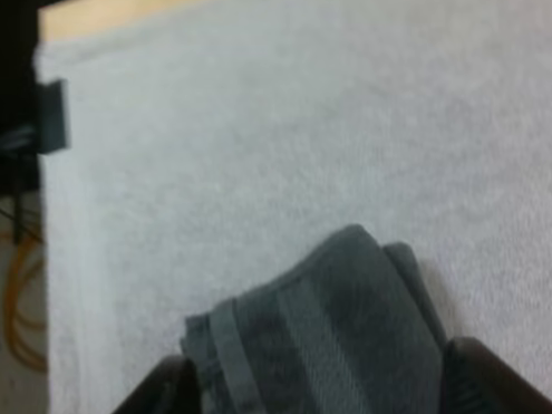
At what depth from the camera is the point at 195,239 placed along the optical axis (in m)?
0.52

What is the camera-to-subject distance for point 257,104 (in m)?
0.56

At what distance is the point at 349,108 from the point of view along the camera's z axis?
1.772 feet

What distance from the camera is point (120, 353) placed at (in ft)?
1.59

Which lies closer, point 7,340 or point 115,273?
point 115,273

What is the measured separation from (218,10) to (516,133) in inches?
11.30

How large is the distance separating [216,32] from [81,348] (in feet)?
0.97

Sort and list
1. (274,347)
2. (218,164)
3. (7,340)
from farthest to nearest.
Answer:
(7,340) → (218,164) → (274,347)

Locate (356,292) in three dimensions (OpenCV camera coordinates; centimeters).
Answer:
(5.3, 5.6, 44.3)

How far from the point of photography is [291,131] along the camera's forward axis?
21.37 inches

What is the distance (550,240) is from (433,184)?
0.289 ft

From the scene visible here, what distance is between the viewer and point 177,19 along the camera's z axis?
24.71 inches

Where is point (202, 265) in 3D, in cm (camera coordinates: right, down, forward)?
(-5.5, 4.3, 50.5)

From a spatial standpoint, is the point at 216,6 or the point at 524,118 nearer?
the point at 524,118

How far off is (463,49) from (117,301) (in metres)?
0.33

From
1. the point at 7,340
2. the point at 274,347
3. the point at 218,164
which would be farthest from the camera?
the point at 7,340

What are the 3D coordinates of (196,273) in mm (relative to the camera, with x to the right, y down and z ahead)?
(-59, 50, 502)

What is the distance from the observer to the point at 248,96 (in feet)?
1.87

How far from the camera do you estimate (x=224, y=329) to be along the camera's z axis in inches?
17.85

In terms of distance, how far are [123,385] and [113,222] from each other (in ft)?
0.44

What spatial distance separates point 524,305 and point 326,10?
0.30 meters

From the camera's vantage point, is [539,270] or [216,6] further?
[216,6]

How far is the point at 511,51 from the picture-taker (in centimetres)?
53.0
